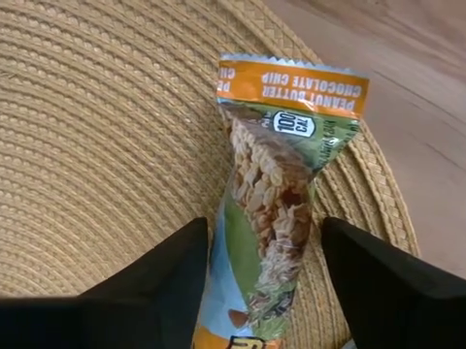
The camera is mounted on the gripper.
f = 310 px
**Question:** What's the planar correction from the current tool axis to the green-and-orange bar @ 276,174?
[A] 0.0 centimeters right, 2.7 centimeters down [B] 0.0 centimeters right, 2.7 centimeters up
**Answer:** B

